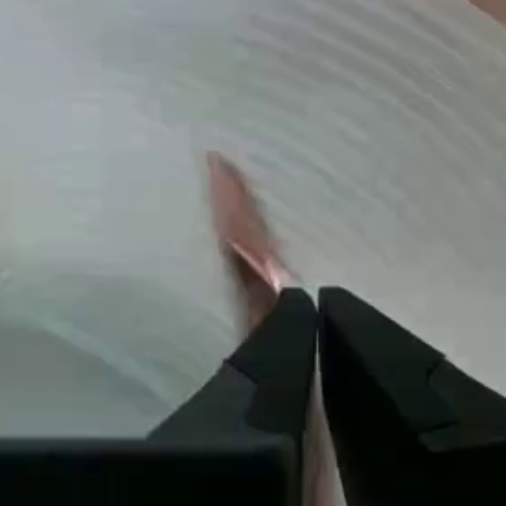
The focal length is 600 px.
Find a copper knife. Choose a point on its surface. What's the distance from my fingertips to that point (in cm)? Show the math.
Where the fingertips would meet: pixel (334, 316), depth ~ 10.9 cm
Copper knife: pixel (240, 227), depth ~ 16.8 cm
Ahead = object depth - fingertip depth = 16.8 - 10.9 = 5.9 cm
Right of the fingertips ~ -2.1 cm
Down from the fingertips ~ -1.5 cm
Straight-line distance = sqrt(ahead**2 + right**2 + down**2) = sqrt(5.9**2 + (-2.1)**2 + (-1.5)**2) = 6.4 cm
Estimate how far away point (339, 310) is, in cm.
9.4
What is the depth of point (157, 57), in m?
0.167
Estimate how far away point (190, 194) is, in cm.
17.1
